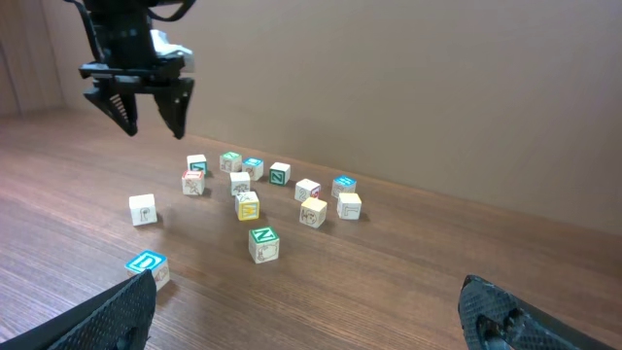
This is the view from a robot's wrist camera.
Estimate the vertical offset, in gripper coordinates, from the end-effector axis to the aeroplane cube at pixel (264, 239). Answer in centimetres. down: 15.4 centimetres
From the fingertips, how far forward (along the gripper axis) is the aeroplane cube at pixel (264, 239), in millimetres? 235 millimetres
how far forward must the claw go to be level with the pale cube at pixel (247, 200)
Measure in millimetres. 323 millimetres
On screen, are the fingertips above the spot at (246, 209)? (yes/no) no
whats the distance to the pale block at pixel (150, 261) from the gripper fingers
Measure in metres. 0.285 metres
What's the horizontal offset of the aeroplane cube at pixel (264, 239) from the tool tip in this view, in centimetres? left: 5.3 centimetres
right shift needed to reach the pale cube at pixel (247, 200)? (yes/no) no
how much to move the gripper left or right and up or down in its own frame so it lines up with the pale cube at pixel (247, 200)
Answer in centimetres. left: 8.9 centimetres; down: 15.1 centimetres
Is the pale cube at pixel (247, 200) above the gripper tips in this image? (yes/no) yes
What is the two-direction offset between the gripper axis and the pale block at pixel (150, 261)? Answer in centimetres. left: 16.4 centimetres; down: 14.4 centimetres
